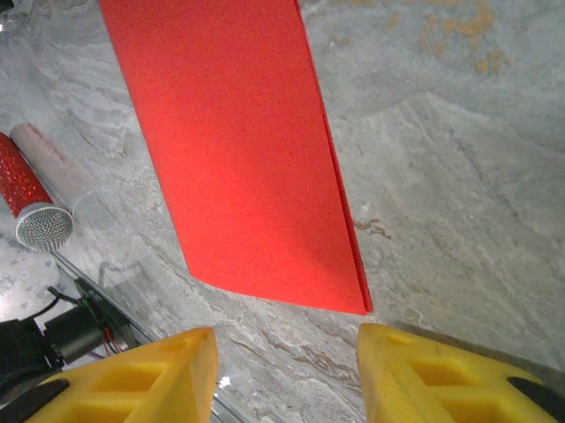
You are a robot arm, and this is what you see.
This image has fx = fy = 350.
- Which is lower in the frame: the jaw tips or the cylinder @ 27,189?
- the jaw tips
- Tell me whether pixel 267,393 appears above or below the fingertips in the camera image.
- below
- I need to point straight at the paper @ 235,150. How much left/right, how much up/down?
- 1.7 cm left and 4.1 cm up
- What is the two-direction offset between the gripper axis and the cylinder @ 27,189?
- 28.2 cm left and 6.6 cm down
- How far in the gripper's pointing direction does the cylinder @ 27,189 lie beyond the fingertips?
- ~28.2 cm
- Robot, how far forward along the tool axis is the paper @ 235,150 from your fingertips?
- ~4.4 cm
